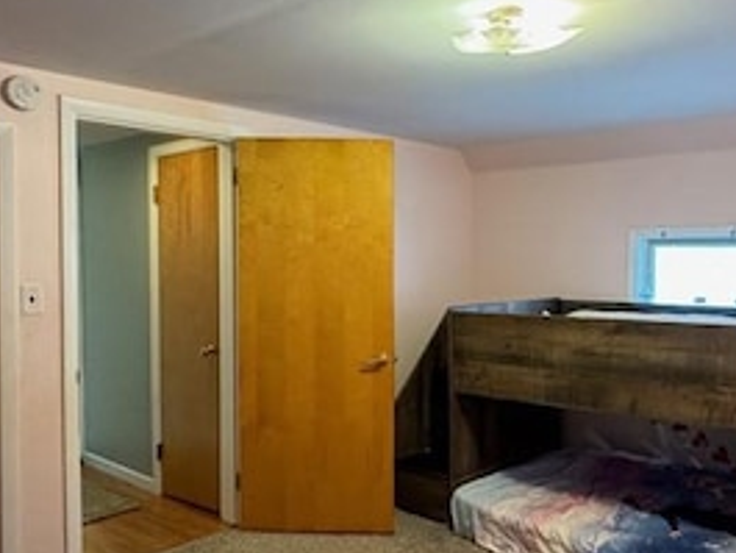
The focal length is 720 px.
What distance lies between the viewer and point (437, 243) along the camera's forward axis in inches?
184

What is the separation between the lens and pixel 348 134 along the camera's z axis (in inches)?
164

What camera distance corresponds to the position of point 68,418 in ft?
10.4

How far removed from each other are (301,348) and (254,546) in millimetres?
960

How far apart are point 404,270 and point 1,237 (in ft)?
7.24

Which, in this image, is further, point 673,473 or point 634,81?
point 673,473

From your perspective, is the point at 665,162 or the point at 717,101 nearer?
the point at 717,101

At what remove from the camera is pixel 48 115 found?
3128 mm

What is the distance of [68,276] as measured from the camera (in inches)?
125

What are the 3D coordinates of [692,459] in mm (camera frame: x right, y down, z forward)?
(1747, 981, 3603)

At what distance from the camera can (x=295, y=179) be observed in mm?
3629

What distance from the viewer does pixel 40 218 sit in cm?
311

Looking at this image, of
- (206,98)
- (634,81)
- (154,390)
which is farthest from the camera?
(154,390)

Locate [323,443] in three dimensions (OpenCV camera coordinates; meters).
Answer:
(-0.19, 0.83, 3.61)

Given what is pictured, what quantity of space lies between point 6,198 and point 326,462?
71.2 inches

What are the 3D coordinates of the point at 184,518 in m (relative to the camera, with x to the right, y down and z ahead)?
(-0.94, 1.30, 3.97)

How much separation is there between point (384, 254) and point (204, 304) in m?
1.09

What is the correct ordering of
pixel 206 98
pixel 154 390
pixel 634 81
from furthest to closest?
pixel 154 390 → pixel 206 98 → pixel 634 81

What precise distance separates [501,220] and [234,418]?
2.12m

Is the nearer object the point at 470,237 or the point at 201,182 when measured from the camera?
the point at 201,182

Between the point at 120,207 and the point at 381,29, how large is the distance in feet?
9.17

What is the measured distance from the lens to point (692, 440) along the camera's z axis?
360 centimetres

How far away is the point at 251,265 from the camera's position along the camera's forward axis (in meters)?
3.66
